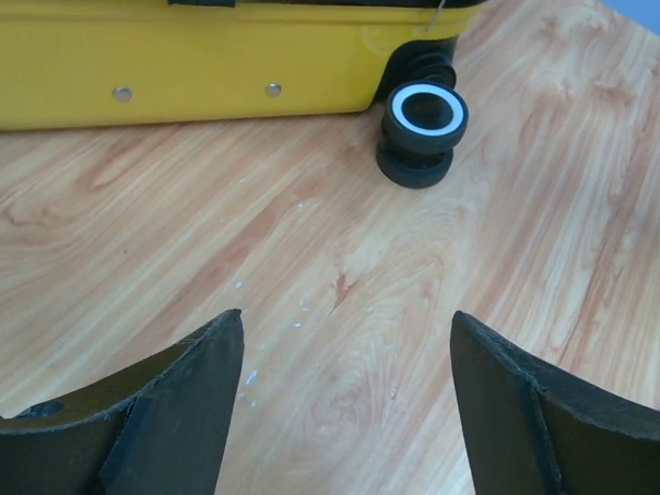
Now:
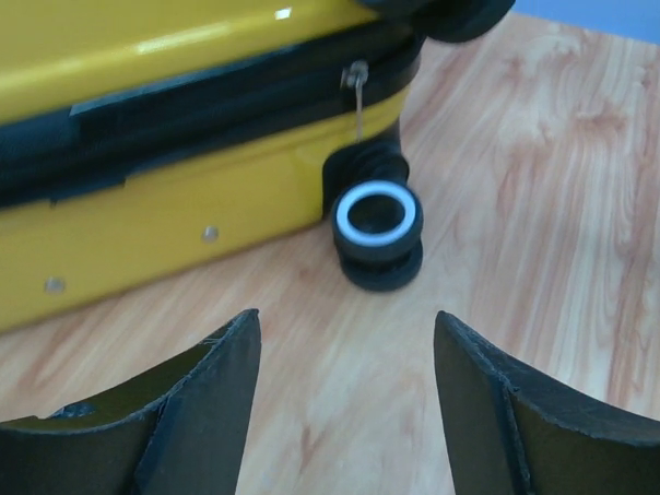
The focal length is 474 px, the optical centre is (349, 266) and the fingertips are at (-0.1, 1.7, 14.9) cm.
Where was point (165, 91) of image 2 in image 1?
out of view
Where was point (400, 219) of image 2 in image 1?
[447, 120]
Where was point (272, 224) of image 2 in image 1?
[328, 99]
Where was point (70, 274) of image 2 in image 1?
[138, 88]
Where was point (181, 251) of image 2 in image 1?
[243, 99]
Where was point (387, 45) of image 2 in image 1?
out of view
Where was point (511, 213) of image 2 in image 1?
[530, 148]
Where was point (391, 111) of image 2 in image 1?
[459, 22]
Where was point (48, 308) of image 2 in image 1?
[111, 117]
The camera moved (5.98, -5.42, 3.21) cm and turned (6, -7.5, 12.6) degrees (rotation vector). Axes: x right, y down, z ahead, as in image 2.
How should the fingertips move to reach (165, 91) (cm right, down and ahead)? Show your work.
In image 1: out of view, so can't triangulate
Depth ≈ 20.4 cm
Right of the camera = (x - centre x) × depth / focal length = (165 - 349) × 20.4 / 474 = -7.9 cm
Down from the camera = (y - centre y) × depth / focal length = (91 - 266) × 20.4 / 474 = -7.5 cm
Offset = (right, down, depth) - fingertips = (-7.9, -7.5, 20.4) - (-0.1, 1.7, 14.9) = (-7.8, -9.2, 5.5) cm
Between the fingers? no
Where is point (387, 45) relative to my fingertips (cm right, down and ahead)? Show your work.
In image 1: out of view, so can't triangulate
Depth ≈ 24.0 cm
Right of the camera = (x - centre x) × depth / focal length = (387 - 349) × 24.0 / 474 = 1.9 cm
Down from the camera = (y - centre y) × depth / focal length = (45 - 266) × 24.0 / 474 = -11.2 cm
Offset = (right, down, depth) - fingertips = (1.9, -11.2, 24.0) - (-0.1, 1.7, 14.9) = (2.0, -12.9, 9.1) cm
Between the fingers? no
